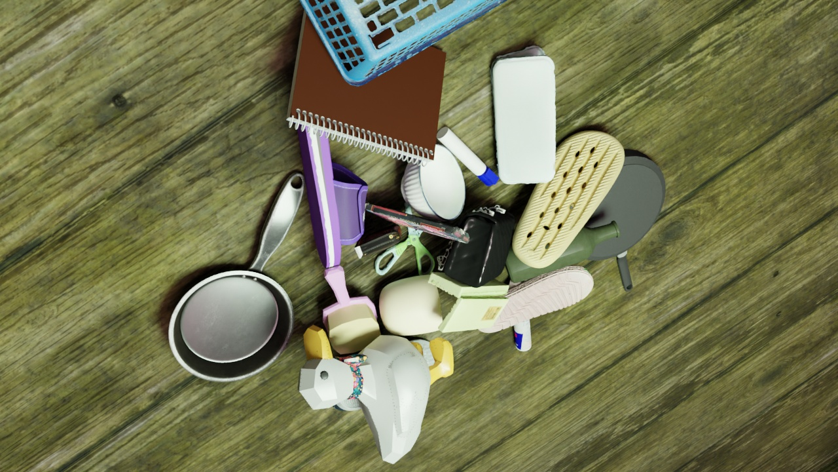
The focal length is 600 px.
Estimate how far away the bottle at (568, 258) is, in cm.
107.4
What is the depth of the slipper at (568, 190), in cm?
103.1
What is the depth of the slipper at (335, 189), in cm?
86.1
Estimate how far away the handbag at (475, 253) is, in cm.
99.3
